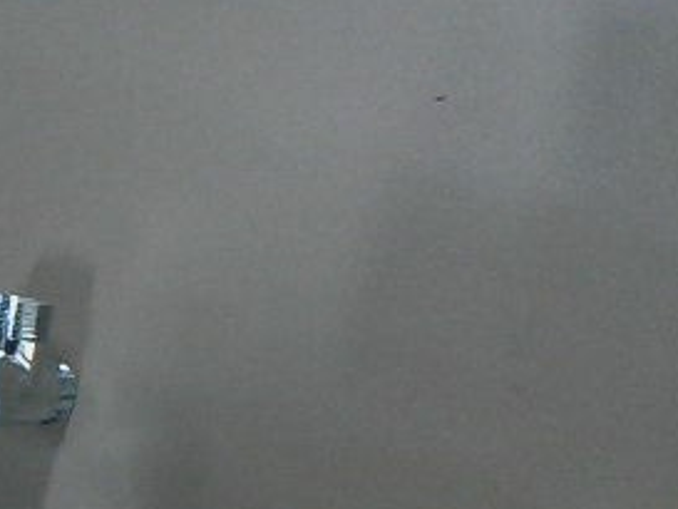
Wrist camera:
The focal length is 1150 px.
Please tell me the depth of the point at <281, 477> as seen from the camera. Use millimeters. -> approx. 346 millimeters
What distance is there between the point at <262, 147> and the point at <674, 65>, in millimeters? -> approx. 127 millimeters
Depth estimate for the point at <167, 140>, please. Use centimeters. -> approx. 36.5 centimeters
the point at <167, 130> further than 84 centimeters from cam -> no
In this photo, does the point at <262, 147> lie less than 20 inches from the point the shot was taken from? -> yes
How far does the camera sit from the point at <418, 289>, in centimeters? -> approx. 34.6 centimeters
